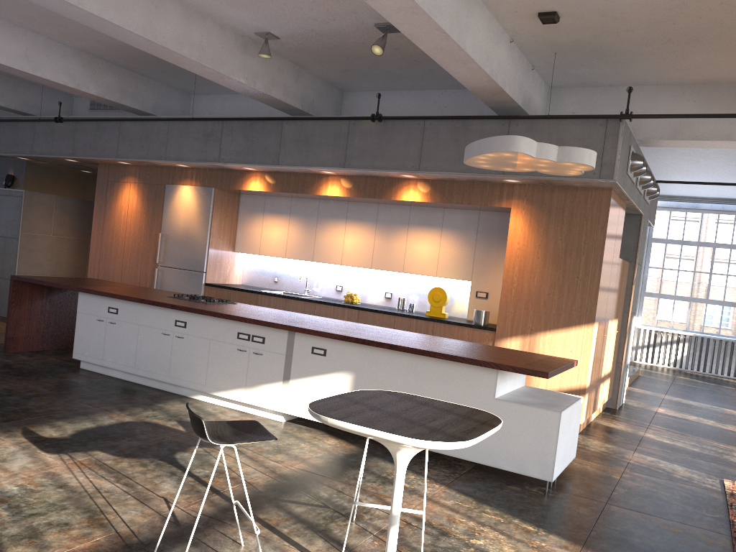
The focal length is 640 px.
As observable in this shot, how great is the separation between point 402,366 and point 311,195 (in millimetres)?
3842

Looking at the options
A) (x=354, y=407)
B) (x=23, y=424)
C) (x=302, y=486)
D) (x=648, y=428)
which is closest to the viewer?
(x=354, y=407)

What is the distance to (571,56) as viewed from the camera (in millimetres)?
6531

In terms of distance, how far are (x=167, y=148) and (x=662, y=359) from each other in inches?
458

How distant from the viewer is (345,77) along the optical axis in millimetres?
8239

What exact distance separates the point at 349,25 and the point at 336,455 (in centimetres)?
418

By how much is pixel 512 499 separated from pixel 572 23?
13.5 feet

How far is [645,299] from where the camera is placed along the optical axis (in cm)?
1528

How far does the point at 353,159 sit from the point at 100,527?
5.17 meters

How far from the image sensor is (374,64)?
24.8 ft

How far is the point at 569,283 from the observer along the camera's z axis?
696 centimetres

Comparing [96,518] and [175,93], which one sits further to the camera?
[175,93]

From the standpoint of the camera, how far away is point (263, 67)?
24.4 feet

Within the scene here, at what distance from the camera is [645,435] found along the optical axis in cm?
744

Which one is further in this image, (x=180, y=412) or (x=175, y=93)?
(x=175, y=93)

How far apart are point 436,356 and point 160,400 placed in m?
3.00

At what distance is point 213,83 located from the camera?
9.37 metres

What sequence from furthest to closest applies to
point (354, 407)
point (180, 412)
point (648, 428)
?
point (648, 428)
point (180, 412)
point (354, 407)

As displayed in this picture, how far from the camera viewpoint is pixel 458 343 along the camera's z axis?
20.0 feet

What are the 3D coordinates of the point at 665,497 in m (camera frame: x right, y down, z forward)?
(2.21, 1.70, 5.21)

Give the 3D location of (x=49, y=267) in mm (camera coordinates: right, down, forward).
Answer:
(-6005, -398, 11072)

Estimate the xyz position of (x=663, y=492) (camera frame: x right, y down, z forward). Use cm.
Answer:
(225, 170, 534)

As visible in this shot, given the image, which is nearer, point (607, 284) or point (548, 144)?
point (548, 144)
